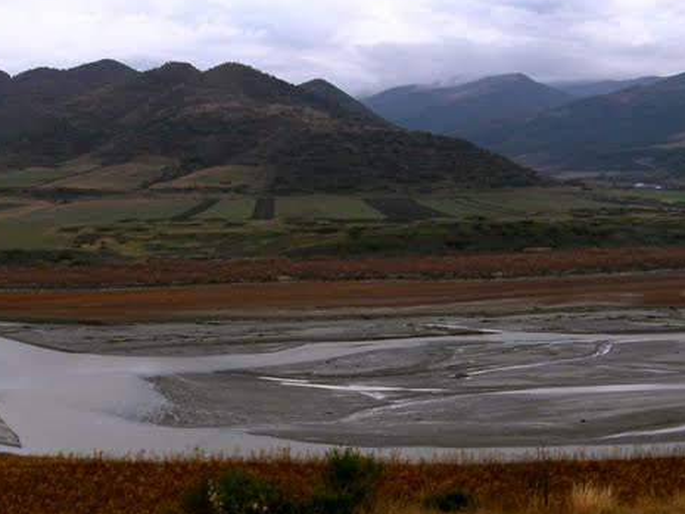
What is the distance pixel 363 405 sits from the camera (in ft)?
98.4

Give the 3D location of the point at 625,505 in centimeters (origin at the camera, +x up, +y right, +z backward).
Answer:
(-382, 434, -1431)

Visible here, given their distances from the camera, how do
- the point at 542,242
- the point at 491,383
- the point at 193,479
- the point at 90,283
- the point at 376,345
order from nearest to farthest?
the point at 193,479, the point at 491,383, the point at 376,345, the point at 90,283, the point at 542,242

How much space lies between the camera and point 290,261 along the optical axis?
6949 centimetres

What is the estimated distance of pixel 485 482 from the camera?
18496mm

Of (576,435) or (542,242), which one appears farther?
(542,242)

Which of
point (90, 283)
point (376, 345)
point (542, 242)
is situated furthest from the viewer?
point (542, 242)

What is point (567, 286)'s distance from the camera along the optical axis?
57.1m

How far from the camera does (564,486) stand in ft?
58.7

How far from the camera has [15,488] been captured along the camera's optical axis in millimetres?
19435

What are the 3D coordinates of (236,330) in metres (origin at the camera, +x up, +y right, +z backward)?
(-3.38, -4.81, -44.16)

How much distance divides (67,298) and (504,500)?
148ft

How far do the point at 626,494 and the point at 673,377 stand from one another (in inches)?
663

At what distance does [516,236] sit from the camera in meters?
78.2

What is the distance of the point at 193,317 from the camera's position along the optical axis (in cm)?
4807

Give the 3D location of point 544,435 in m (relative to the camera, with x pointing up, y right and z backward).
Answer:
(-4.93, 5.58, -26.00)

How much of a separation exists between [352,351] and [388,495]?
2186 cm

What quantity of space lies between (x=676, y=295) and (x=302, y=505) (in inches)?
1663

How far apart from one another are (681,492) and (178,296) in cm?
4247

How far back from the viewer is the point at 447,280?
6153cm

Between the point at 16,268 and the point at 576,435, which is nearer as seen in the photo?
the point at 576,435

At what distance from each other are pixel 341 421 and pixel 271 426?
6.70 ft

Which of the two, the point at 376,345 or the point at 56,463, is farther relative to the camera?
the point at 376,345
